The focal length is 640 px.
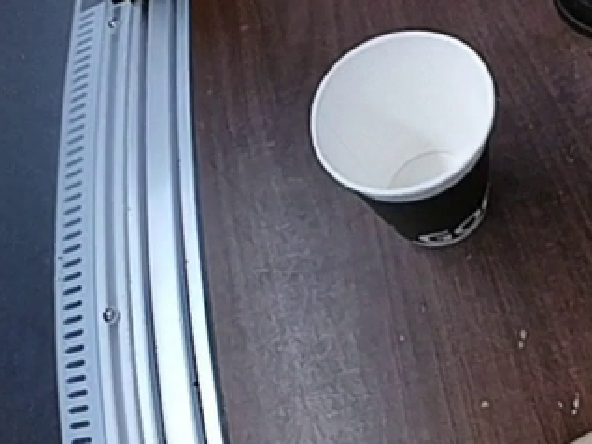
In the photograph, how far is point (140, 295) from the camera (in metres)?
0.431

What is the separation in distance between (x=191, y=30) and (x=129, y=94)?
0.074 metres

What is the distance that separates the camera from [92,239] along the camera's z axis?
465mm

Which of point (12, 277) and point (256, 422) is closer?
point (256, 422)

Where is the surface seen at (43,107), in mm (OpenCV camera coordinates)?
(-233, -102, 547)

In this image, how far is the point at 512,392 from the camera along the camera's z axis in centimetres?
32.2

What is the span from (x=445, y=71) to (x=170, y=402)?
262 mm

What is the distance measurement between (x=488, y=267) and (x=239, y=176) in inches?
7.17

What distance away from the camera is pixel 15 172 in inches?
20.78

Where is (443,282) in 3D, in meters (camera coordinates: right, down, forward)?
(0.085, 0.036, 0.360)

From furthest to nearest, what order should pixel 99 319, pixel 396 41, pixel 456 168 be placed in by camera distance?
pixel 99 319
pixel 396 41
pixel 456 168

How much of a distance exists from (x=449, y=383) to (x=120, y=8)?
1.455 feet

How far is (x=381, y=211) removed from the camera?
0.318 m

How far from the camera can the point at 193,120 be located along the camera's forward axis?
0.477m

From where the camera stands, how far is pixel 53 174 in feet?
1.663

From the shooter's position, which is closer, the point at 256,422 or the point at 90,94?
the point at 256,422

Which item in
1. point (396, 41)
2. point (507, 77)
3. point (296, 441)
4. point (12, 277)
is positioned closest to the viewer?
point (396, 41)

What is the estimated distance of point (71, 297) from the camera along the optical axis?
452 mm

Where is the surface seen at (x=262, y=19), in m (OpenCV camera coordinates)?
(-0.030, -0.161, 0.492)

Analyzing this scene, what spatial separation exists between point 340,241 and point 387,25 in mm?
168

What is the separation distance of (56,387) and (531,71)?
39.6 cm

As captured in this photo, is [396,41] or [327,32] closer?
[396,41]

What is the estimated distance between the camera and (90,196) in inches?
18.96
